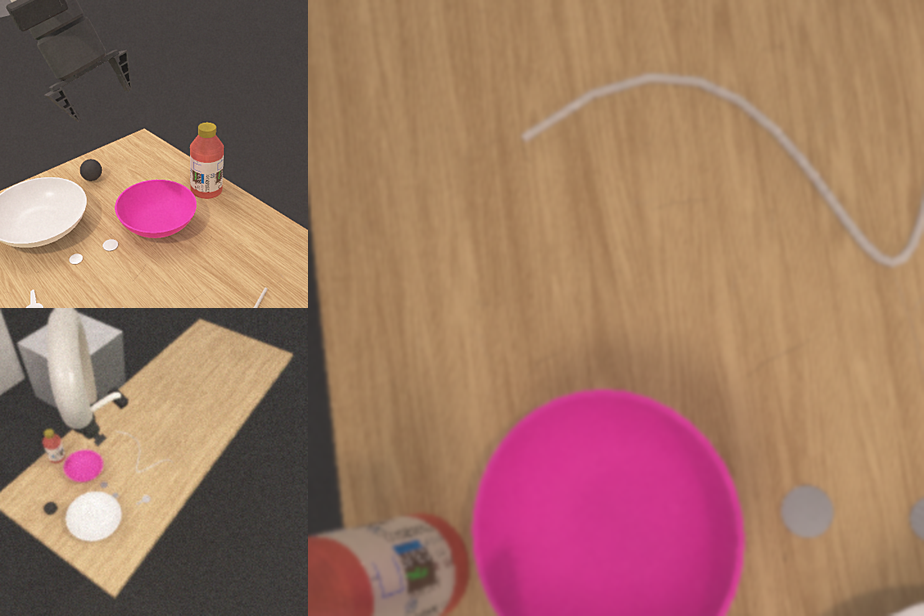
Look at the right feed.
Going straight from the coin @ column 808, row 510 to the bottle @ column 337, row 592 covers 0.21 meters.
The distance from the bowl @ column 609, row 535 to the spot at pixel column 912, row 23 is 0.29 meters.
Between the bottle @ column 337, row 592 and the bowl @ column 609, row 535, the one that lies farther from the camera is the bowl.
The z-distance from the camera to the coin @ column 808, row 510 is 0.36 meters.
